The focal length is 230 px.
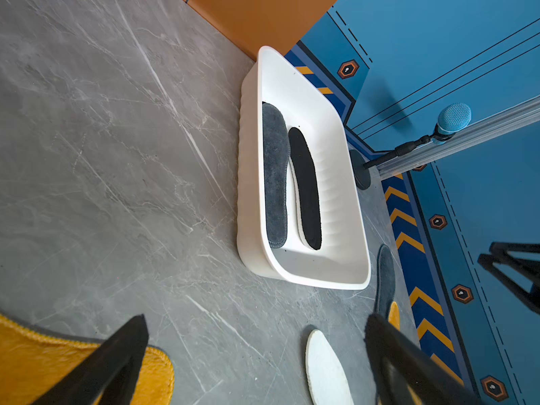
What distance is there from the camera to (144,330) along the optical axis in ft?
0.297

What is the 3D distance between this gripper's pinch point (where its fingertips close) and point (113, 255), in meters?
0.169

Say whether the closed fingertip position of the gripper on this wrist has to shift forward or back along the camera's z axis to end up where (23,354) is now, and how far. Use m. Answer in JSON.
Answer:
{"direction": "forward", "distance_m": 0.046}

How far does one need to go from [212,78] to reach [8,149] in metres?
0.265

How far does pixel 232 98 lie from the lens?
37.6cm

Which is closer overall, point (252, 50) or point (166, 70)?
point (166, 70)

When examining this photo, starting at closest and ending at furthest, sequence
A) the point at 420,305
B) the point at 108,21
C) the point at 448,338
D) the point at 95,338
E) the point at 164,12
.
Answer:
the point at 95,338 < the point at 108,21 < the point at 164,12 < the point at 448,338 < the point at 420,305

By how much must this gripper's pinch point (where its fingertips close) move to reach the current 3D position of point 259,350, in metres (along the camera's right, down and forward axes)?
(-0.009, 0.117, 0.179)

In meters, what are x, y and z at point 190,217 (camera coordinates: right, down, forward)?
(-0.093, 0.016, 0.260)

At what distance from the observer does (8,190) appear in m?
0.162

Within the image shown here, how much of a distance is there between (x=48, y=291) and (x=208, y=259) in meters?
0.137

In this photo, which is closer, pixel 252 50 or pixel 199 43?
pixel 199 43

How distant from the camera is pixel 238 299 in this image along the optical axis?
274 mm

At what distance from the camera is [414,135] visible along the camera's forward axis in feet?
2.401

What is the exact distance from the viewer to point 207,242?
26.6 centimetres

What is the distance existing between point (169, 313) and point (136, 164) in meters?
0.146

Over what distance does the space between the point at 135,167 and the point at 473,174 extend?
0.875 metres

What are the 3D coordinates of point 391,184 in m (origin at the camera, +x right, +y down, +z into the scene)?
(0.444, -0.063, 0.857)

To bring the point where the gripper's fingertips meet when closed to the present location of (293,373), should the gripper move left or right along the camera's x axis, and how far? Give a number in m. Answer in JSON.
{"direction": "right", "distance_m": 0.034}

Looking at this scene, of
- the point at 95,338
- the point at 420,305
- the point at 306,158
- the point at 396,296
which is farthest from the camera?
the point at 420,305

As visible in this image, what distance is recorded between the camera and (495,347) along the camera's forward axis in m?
0.581

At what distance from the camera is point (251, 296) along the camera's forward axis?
0.945 ft

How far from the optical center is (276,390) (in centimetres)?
27.5

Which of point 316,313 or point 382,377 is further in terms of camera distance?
point 316,313

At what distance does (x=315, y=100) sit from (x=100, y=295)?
1.485ft

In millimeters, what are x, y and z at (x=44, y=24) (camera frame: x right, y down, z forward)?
(-224, -165, 210)

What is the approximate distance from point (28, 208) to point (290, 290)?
0.990 feet
